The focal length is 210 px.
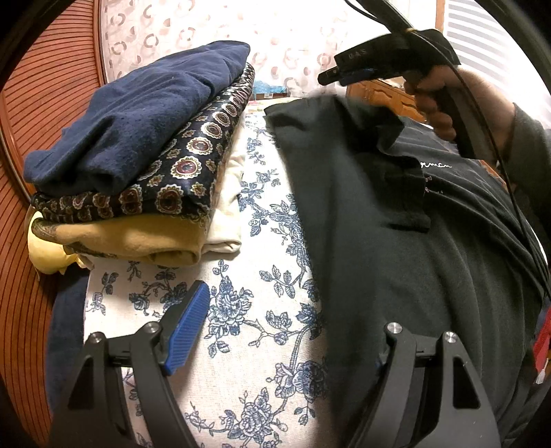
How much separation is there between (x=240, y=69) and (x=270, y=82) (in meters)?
1.89

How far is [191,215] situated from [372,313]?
111mm

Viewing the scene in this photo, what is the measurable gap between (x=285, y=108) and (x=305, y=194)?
0.17 metres

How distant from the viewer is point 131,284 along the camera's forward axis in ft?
0.38

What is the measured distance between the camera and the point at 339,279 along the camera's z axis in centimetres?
12.1

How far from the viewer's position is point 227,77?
0.540 ft

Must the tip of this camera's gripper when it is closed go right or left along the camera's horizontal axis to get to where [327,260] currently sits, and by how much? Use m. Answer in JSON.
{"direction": "right", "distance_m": 0.035}

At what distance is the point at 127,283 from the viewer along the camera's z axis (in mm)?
116

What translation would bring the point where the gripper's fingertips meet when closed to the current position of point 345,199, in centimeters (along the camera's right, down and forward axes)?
(5.7, -5.8, 2.9)

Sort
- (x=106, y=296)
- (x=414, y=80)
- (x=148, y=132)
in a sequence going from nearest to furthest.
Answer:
(x=148, y=132), (x=106, y=296), (x=414, y=80)

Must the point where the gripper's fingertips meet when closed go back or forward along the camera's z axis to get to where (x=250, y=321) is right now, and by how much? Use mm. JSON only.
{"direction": "back", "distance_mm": 22}

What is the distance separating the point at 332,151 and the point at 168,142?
15.7 cm

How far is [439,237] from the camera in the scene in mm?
143

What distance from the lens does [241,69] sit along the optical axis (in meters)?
0.20

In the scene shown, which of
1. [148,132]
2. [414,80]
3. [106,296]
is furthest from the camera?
[414,80]

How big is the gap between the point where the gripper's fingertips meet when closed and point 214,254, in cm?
4.3

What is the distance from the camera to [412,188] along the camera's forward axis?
170 millimetres

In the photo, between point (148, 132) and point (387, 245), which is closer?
point (148, 132)

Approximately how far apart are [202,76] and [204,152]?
90mm

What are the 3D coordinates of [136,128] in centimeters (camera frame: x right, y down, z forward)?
(-6.6, -4.9, 7.8)

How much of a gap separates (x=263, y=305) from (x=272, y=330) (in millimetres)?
15

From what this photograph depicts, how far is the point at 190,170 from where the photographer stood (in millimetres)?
94

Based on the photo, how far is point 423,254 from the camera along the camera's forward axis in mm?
136

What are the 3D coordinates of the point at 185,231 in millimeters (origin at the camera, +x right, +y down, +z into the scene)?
(-44, 1, 99)

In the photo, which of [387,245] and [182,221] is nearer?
[182,221]

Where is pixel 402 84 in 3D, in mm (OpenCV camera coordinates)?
(1077, -1199, 1205)
